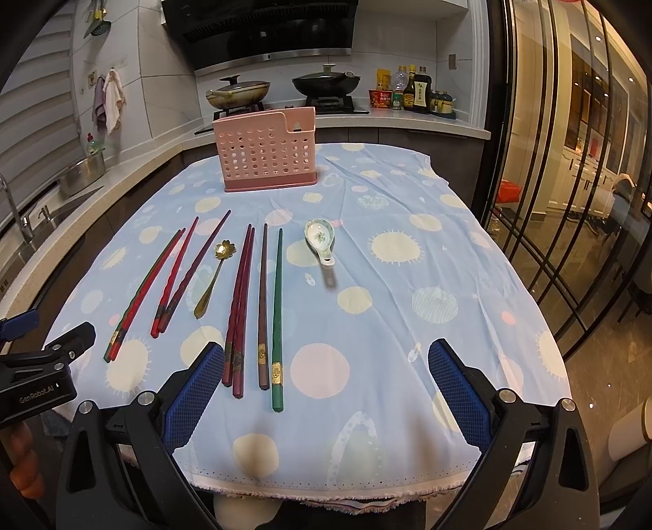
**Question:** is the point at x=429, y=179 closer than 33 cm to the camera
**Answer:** No.

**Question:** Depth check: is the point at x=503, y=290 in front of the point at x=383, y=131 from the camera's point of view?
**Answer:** Yes.

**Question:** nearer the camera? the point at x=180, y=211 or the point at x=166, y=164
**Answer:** The point at x=180, y=211.

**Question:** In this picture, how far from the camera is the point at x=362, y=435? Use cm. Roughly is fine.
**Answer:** Approx. 15 cm.

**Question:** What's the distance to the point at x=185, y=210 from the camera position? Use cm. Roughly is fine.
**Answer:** Approx. 41 cm.

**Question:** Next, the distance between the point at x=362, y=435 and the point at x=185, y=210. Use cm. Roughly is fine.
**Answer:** Approx. 45 cm.

